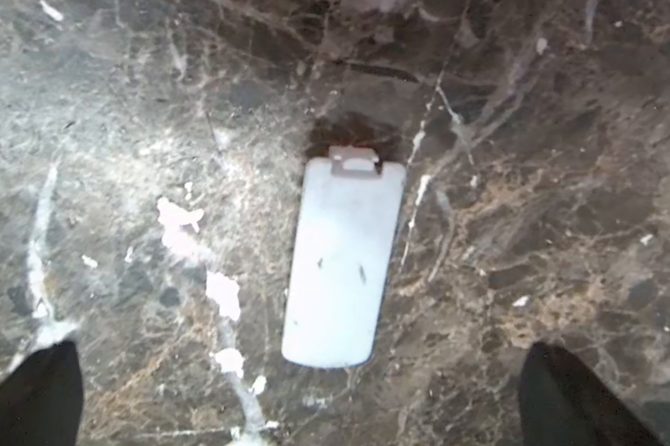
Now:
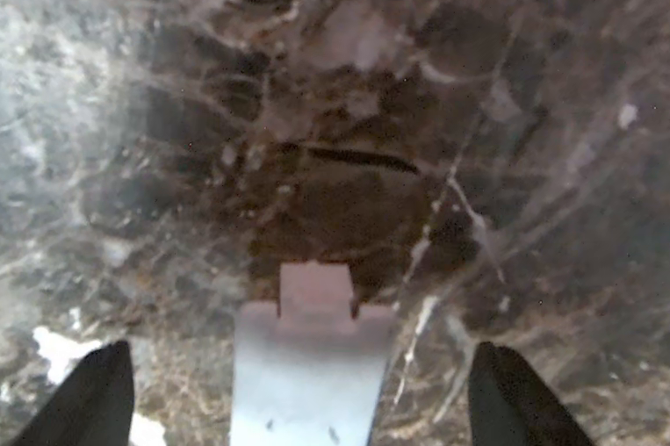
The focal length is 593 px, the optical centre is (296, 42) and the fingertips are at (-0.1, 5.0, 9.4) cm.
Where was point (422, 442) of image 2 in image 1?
[421, 300]
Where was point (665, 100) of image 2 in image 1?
[563, 35]
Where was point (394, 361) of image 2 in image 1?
[401, 228]
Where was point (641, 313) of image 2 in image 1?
[562, 190]
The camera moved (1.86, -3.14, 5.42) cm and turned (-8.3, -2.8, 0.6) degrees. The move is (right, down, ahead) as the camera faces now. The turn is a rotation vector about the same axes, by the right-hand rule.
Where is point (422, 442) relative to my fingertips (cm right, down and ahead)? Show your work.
Same point in image 1: (421, 300)
Lens distortion: small
Without the rotation = (421, 300) rotated by (8.3, 2.8, -0.6) degrees = (447, 204)
Disparity in y = 204 - 442 = -238 px
Pixels from centre = 204 - 42 = 162 px
Depth = (focal length * move down - pixels from centre * move ahead) / disparity = (593 * (-3.14) - 162 * 5.42) / (-238) = (-1862.02 - 878.04) / (-238) = -2740.06 / (-238) = 11.5 cm
Right of the camera: about 2.5 cm
Down from the camera: about 7.3 cm
From the fingertips = (right, down, depth) - fingertips = (2.5, 7.3, 11.5) - (-0.1, 5.0, 9.4) = (2.6, 2.3, 2.1) cm
Is that point where the fingertips would close? no
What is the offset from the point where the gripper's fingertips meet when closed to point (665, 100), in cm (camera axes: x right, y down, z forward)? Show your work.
Same point in image 1: (563, 35)
Lens distortion: small
Without the rotation = (563, 35) rotated by (8.3, 2.8, -0.6) degrees = (602, -56)
Disparity in y = -56 - 100 = -156 px
Pixels from centre = -56 - 42 = -98 px
Depth = (focal length * move down - pixels from centre * move ahead) / disparity = (593 * (-3.14) - (-98) * 5.42) / (-156) = (-1862.02 - (-531.16)) / (-156) = -1330.86 / (-156) = 8.5 cm
Right of the camera = (x - centre x) * depth / focal length = (665 - 296) * 8.5 / 593 = 5.3 cm
Down from the camera = (y - centre y) * depth / focal length = (100 - 42) * 8.5 / 593 = 0.8 cm
From the fingertips = (right, down, depth) - fingertips = (5.3, 0.8, 8.5) - (-0.1, 5.0, 9.4) = (5.4, -4.2, -0.9) cm
Is that point where the fingertips would close? no
